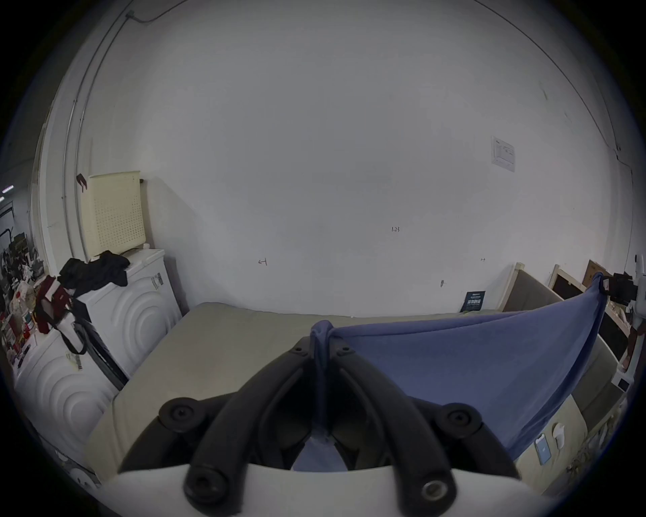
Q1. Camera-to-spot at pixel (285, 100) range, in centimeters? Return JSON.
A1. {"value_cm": 64.8}

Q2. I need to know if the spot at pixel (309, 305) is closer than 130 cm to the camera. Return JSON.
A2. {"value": true}

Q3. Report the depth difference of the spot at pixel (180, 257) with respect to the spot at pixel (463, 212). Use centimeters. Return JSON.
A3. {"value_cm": 17.0}

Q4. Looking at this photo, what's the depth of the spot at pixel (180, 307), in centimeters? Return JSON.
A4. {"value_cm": 108.9}

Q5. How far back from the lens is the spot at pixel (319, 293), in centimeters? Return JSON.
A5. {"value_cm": 97.4}

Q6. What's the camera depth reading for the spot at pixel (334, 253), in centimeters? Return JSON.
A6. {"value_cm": 89.4}

